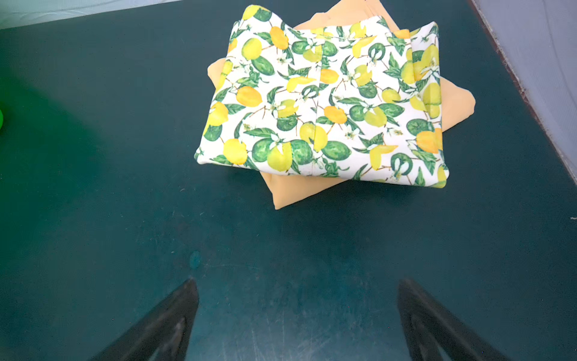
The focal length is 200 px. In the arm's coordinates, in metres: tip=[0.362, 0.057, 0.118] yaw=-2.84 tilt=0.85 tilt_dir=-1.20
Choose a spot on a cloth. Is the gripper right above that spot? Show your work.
Cloth: at (291, 188)
Going straight down, the gripper lands at: (301, 275)
Offset right in the picture ≈ -0.007 m
Offset up in the picture ≈ 0.075 m
Picture right, in the arm's axes = (cos(yaw), sin(yaw)) = (cos(-2.84), sin(-2.84)) = (-0.955, -0.297)
Picture up, in the arm's axes = (-sin(yaw), cos(yaw)) = (0.297, -0.955)
Move = offset right × picture right + offset up × picture up = -0.007 × (-0.955, -0.297) + 0.075 × (0.297, -0.955) = (0.029, -0.070) m
Target = tip + move = (0.362, 0.057) + (0.029, -0.070) = (0.391, -0.013) m
Distance to move = √(0.029² + (-0.070)²) = 0.076 m
Lined up (within 0.02 m)? 0.076 ≥ 0.02, so no
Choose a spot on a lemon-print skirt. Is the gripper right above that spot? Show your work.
Lemon-print skirt: at (325, 104)
Going straight down, the gripper lands at: (301, 275)
Offset right in the picture ≈ 0.030 m
Offset up in the picture ≈ 0.149 m
Picture right, in the arm's axes = (cos(yaw), sin(yaw)) = (cos(-2.84), sin(-2.84)) = (-0.955, -0.297)
Picture up, in the arm's axes = (-sin(yaw), cos(yaw)) = (0.297, -0.955)
Move = offset right × picture right + offset up × picture up = 0.030 × (-0.955, -0.297) + 0.149 × (0.297, -0.955) = (0.016, -0.151) m
Target = tip + move = (0.362, 0.057) + (0.016, -0.151) = (0.378, -0.094) m
Distance to move = √(0.016² + (-0.151)²) = 0.152 m
Lined up (within 0.02 m)? 0.152 ≥ 0.02, so no
